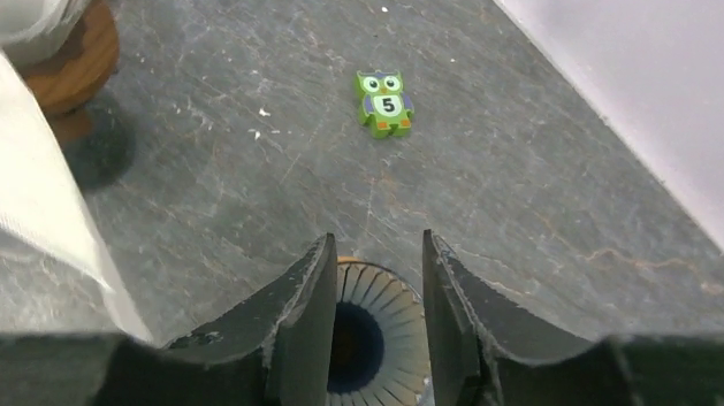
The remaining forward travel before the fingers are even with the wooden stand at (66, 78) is 14.6 centimetres.
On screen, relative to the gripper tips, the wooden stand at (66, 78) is higher.
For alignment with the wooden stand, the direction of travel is left.
